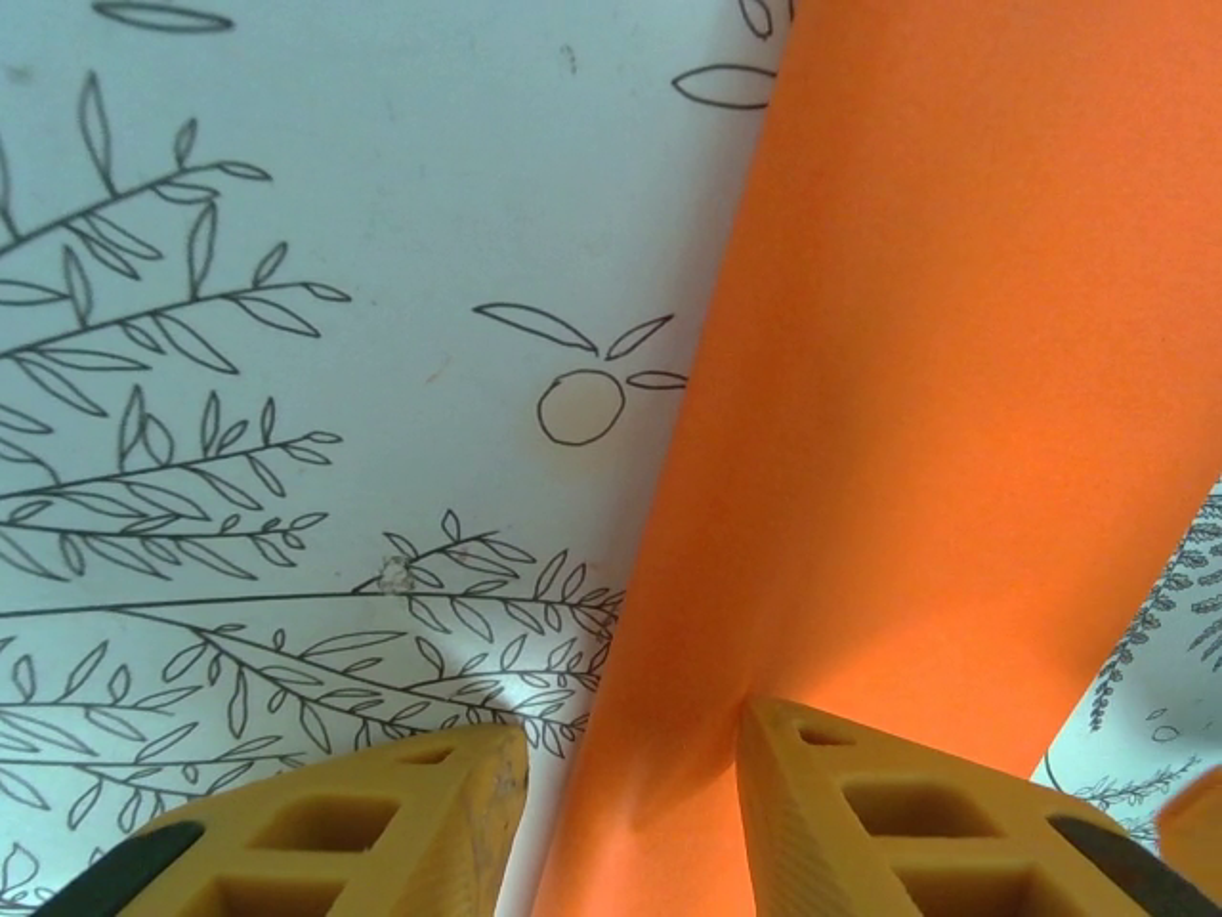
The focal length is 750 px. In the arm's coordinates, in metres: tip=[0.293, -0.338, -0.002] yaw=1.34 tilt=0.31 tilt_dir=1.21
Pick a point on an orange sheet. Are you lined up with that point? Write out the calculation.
Orange sheet: pixel (948, 449)
Where the gripper would land: (618, 738)
Gap right in the image ≈ 0.042 m
Gap up in the image ≈ 0.034 m
Image right, in the arm's axes = (cos(yaw), sin(yaw)) = (cos(1.34), sin(1.34)) = (0.229, 0.973)
Image up, in the arm's axes = (-sin(yaw), cos(yaw)) = (-0.973, 0.229)
Move = gap right * image right + gap up * image up = 0.042 * (0.229, 0.973) + 0.034 * (-0.973, 0.229) = (-0.023, 0.049) m
Goal = tip + move = (0.293, -0.338) + (-0.023, 0.049) = (0.270, -0.289) m
Length of the move = sqrt((-0.023)^2 + 0.049^2) = 0.054 m
Lined up (within 0.02 m)? 0.054 >= 0.02, so no
